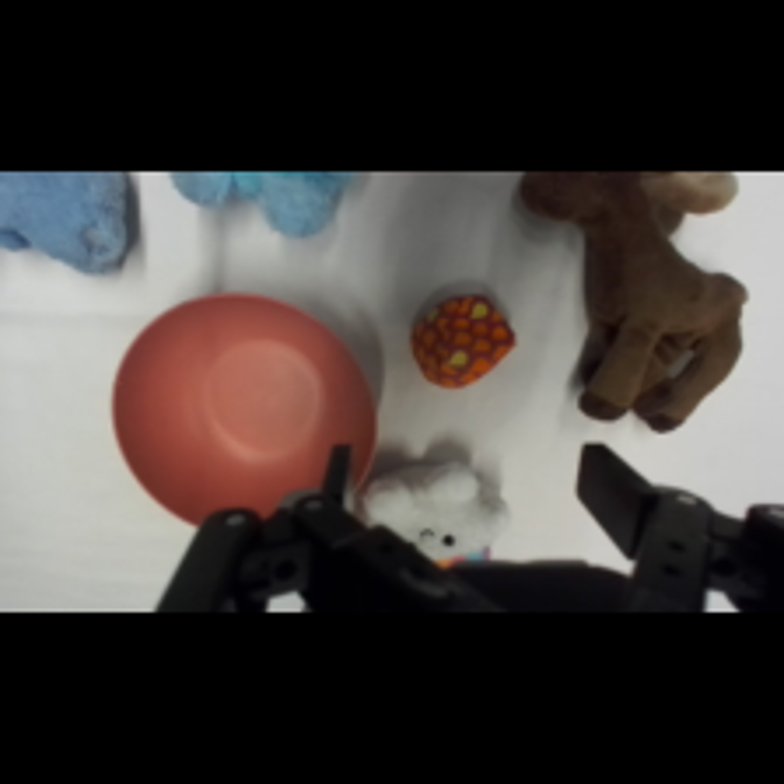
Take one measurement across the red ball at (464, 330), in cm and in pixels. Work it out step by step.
Actual size ≈ 7.2 cm
Edges: (422, 373), (494, 301)
Size in the image = sqrt((494 - 422)^2 + (373 - 301)^2) = 102 px
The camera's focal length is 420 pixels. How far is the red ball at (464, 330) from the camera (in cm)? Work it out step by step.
Depth = focal length * actual size / size in the image = 420 * 7.2 / 102 = 29.6 cm
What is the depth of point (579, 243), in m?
0.32
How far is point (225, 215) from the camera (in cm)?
30.6
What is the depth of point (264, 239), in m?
0.31
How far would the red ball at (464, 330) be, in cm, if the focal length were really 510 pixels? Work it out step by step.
Depth = focal length * actual size / size in the image = 510 * 7.2 / 102 = 36.0 cm
